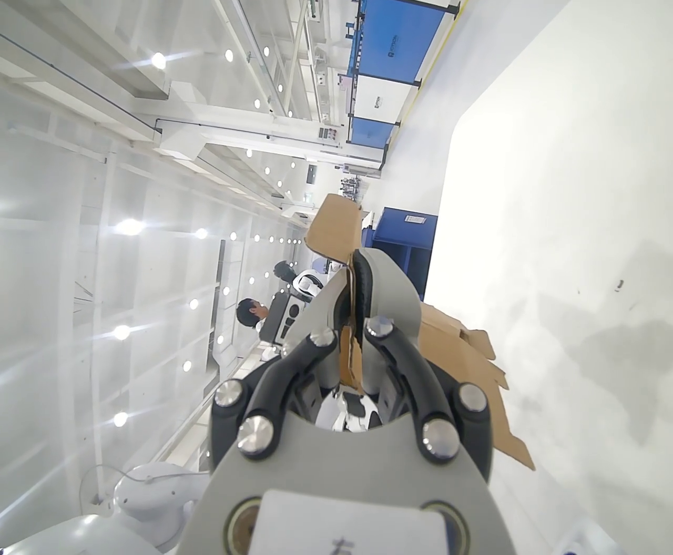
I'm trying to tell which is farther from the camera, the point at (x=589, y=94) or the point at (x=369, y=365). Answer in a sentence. That would be the point at (x=589, y=94).
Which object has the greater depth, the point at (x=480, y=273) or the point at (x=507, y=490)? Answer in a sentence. The point at (x=480, y=273) is further away.
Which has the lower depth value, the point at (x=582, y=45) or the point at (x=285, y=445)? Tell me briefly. Going with the point at (x=285, y=445).
